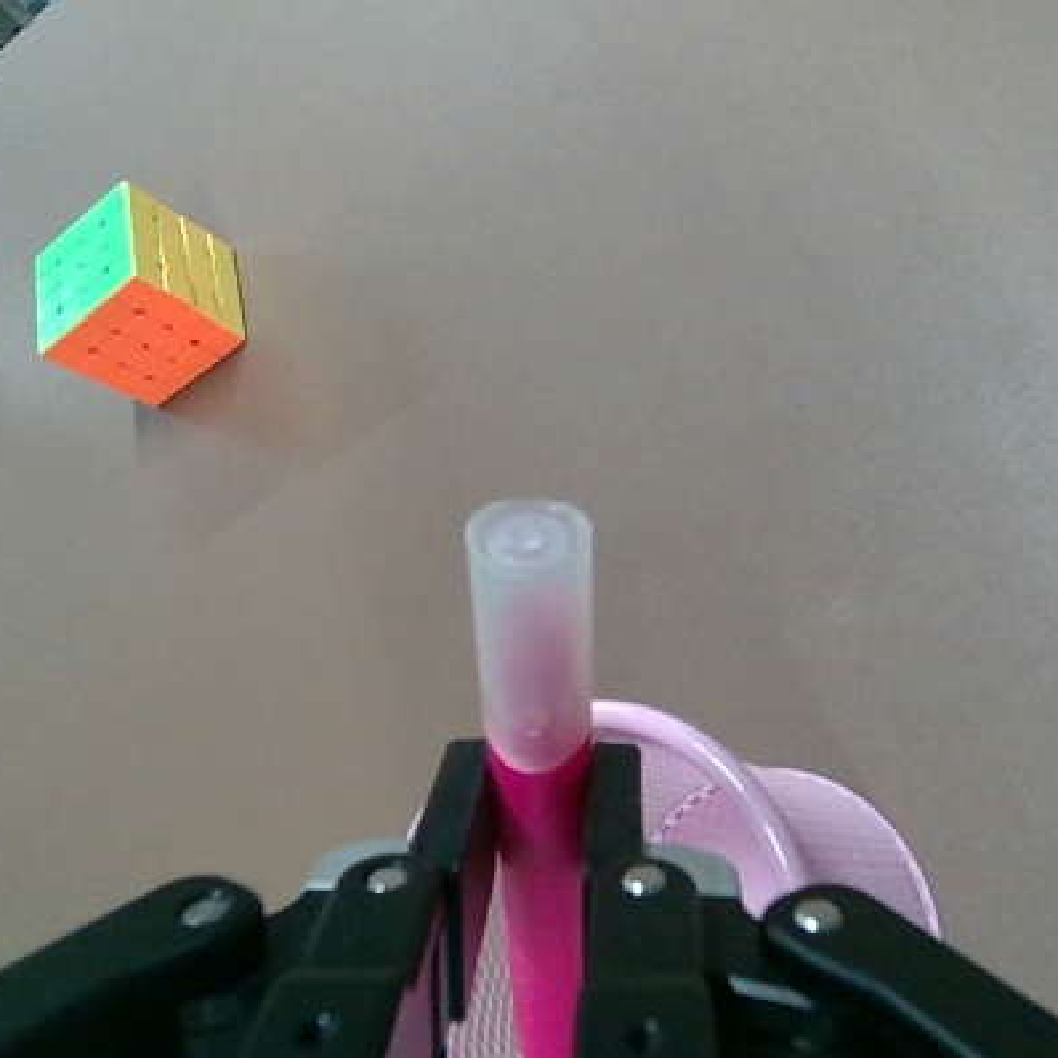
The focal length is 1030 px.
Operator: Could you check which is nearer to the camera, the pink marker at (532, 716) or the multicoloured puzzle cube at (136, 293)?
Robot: The pink marker
